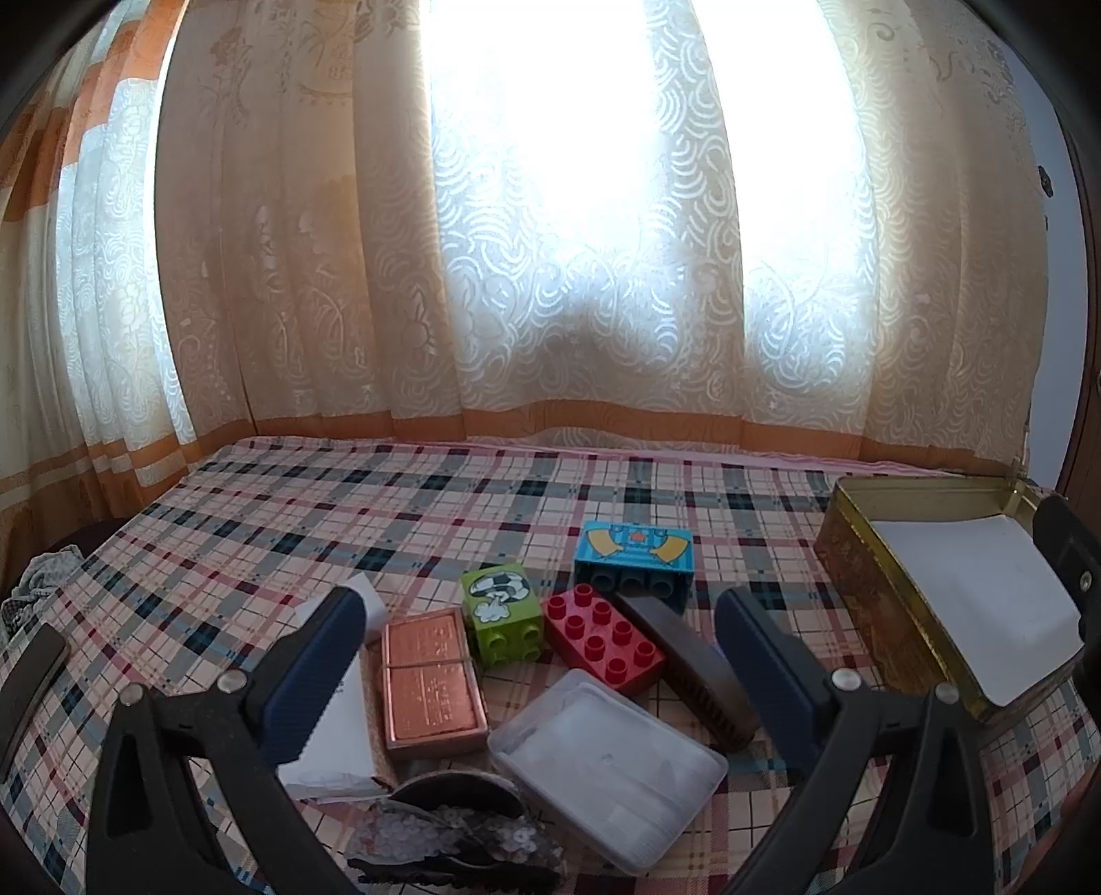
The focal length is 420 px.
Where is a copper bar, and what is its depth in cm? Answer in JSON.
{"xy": [431, 682], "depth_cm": 16.0}
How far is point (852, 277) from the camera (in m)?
0.26
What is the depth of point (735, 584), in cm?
22.8
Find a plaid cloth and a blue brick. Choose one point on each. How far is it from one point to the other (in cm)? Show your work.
Plaid cloth: at (276, 524), depth ≈ 29.7 cm
Blue brick: at (634, 562), depth ≈ 20.8 cm
Gap across the image ≈ 26.5 cm
Depth gap = 29.7 - 20.8 = 8.9 cm
Distance = √(gap across the image² + depth gap²) = √(26.5² + 8.9²) = 28.0 cm
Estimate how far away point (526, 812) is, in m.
0.10
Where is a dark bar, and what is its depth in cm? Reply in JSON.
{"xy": [689, 668], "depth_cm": 15.5}
